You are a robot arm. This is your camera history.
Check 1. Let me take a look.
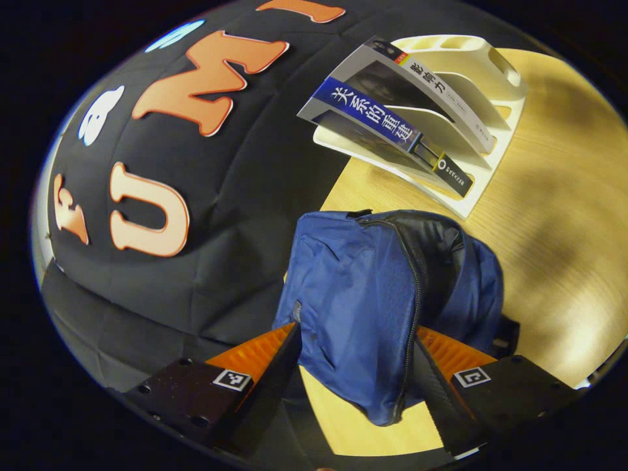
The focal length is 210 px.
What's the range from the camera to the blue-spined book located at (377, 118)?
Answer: 17.4 cm.
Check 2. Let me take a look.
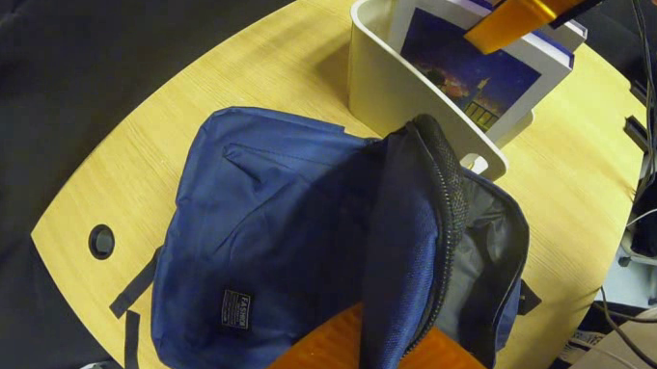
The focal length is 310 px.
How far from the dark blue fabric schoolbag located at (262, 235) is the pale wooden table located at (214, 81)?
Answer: 30.7 cm.
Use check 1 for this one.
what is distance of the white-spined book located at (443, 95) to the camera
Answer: 15.9 cm.
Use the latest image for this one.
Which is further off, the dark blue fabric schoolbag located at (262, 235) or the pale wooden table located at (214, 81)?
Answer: The pale wooden table.
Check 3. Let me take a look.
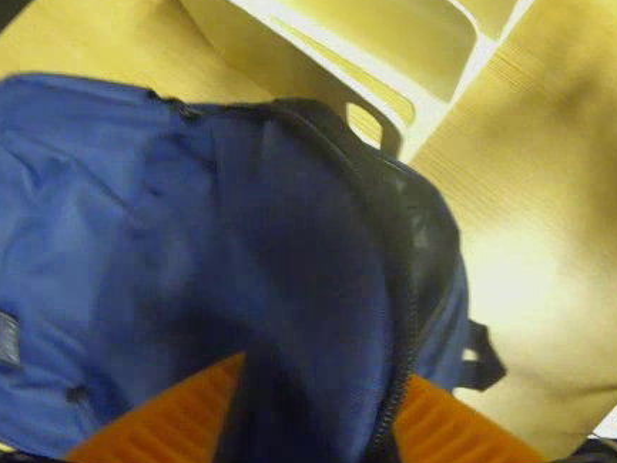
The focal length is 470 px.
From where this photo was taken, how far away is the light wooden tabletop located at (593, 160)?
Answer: 32.7 cm.
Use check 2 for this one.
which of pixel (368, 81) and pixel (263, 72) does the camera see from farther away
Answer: Pixel (263, 72).
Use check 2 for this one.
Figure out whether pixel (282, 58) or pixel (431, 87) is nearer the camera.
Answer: Pixel (431, 87).
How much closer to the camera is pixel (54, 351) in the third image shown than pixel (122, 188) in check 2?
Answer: 10.9 cm.
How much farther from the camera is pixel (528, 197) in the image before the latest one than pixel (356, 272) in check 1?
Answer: 5.6 cm.
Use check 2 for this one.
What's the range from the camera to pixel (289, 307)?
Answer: 24.9 cm.
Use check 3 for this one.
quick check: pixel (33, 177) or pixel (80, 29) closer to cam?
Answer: Pixel (33, 177).
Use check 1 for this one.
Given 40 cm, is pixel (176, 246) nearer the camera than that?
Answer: Nope.
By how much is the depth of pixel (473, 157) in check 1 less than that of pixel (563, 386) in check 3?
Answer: 10.6 cm.
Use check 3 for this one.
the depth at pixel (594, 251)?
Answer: 31.9 cm.
